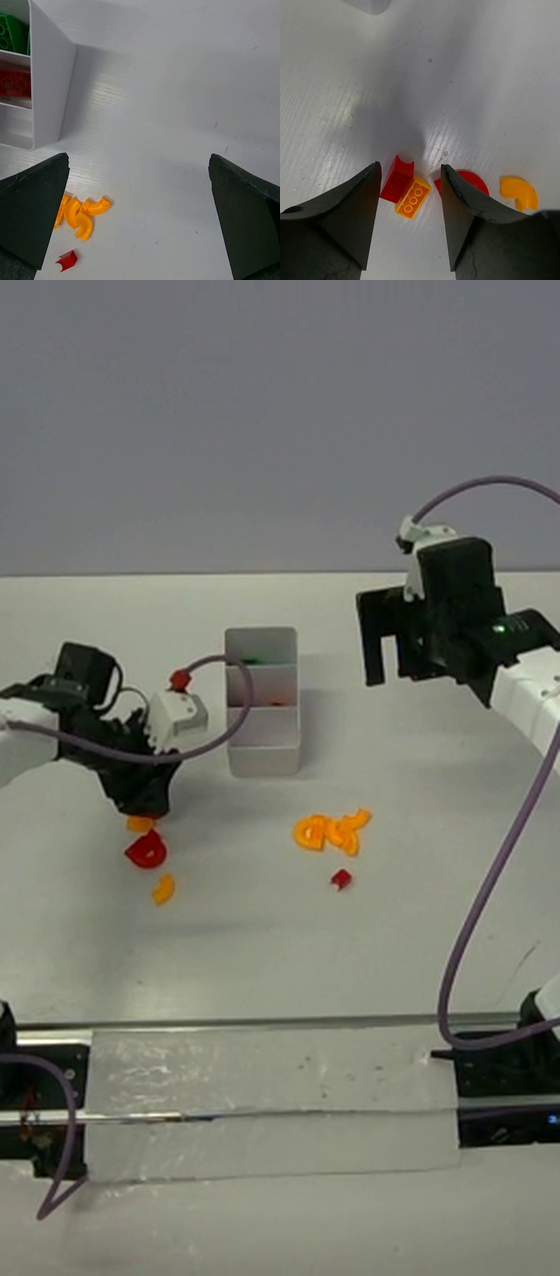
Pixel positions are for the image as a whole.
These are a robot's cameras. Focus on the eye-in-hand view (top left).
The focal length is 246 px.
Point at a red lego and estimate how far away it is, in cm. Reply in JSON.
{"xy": [12, 82], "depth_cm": 29.9}
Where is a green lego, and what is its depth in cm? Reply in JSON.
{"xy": [5, 31], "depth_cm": 27.1}
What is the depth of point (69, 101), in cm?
34.0
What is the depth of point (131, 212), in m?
0.345
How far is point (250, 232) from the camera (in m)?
0.090
